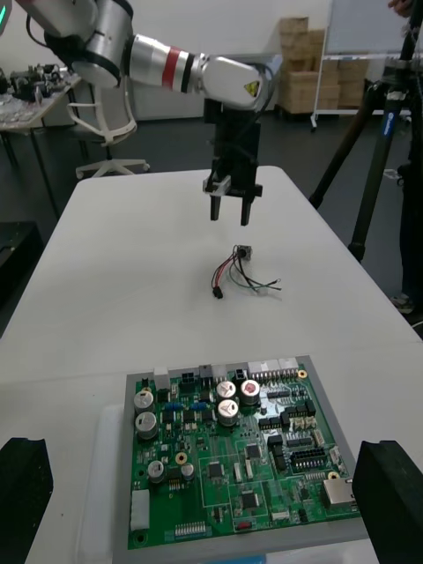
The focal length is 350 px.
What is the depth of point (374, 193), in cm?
100.2
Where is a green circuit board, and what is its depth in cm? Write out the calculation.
Position in the image: (266, 467)
Edge pixels: (132, 463), (332, 435)
Size in the image = sqrt((332 - 132)**2 + (463 - 435)**2) = 202 px
Actual size ~ 17.1 cm
Depth = focal length * actual size / size in the image = 350 * 17.1 / 202 = 29.6 cm
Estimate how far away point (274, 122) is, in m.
4.82
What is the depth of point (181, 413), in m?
0.32
